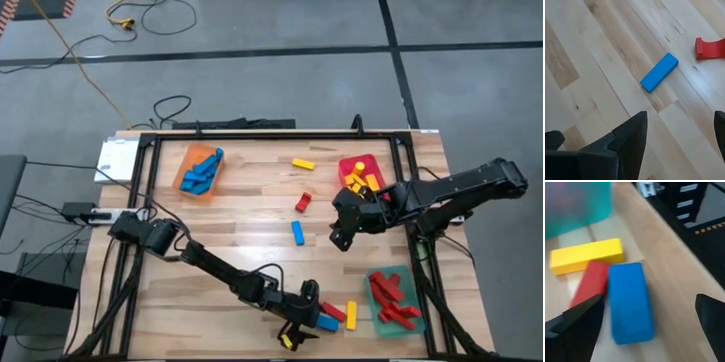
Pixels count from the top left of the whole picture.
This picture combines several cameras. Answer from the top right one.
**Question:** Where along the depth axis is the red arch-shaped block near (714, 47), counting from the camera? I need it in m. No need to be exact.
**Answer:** Around 0.27 m.

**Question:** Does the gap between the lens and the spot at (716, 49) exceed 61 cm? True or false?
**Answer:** False.

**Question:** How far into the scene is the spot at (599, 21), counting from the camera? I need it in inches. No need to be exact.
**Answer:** Around 14 in.

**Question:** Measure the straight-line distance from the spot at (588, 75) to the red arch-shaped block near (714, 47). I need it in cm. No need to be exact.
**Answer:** Around 24 cm.

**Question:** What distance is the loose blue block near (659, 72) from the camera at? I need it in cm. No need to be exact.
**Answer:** Around 28 cm.

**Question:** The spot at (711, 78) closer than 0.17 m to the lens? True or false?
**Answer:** False.

